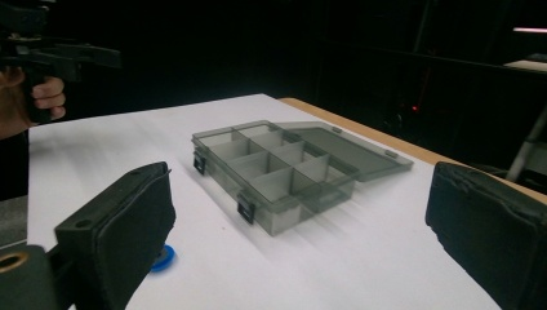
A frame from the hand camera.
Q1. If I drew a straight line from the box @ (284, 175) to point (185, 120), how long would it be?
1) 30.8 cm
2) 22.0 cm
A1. 1

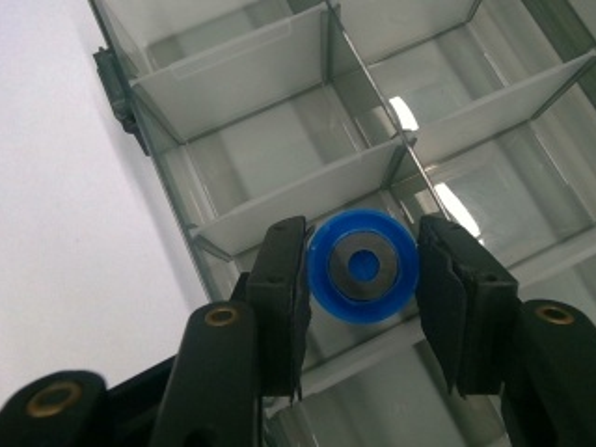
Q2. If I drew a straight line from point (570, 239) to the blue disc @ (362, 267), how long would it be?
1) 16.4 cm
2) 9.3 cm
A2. 2

